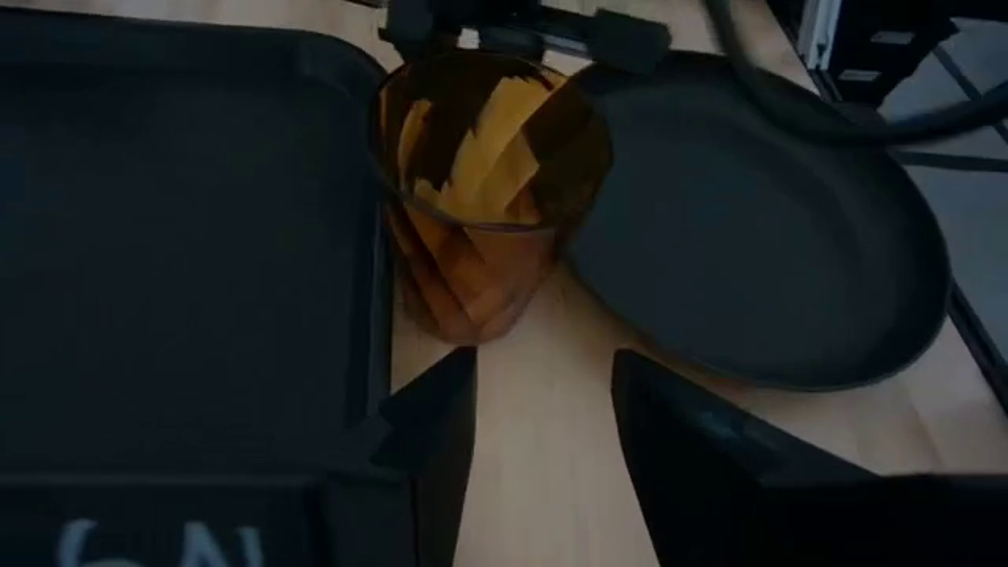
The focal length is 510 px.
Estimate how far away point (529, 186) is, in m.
0.235
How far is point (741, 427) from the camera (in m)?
0.071
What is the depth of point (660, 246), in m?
0.304
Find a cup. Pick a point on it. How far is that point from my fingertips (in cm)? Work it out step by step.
Where the fingertips would meet: pixel (555, 377), depth ≈ 11.0 cm
Cup: pixel (492, 150), depth ≈ 23.5 cm
Forward = object depth - fingertip depth = 23.5 - 11.0 = 12.5 cm
Right of the fingertips ≈ -1.7 cm
Down from the fingertips ≈ -8.3 cm
Straight-line distance = √(forward² + right² + down²) = √(12.5² + (-1.7)² + (-8.3)²) = 15.1 cm
